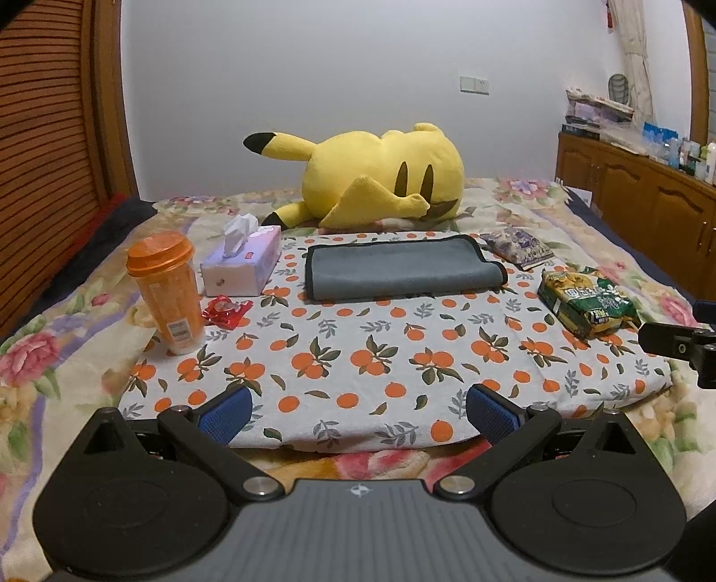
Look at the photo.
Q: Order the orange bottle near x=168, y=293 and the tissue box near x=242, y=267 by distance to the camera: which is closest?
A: The orange bottle
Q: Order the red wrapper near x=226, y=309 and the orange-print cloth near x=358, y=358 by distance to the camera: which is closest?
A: The orange-print cloth
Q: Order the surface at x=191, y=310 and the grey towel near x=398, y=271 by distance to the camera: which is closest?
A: The surface at x=191, y=310
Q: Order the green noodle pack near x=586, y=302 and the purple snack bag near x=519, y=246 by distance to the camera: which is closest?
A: The green noodle pack
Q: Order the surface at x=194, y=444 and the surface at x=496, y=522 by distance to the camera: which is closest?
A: The surface at x=496, y=522
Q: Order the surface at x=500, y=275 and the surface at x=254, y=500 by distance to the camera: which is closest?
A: The surface at x=254, y=500
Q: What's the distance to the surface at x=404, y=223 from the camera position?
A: 777 mm
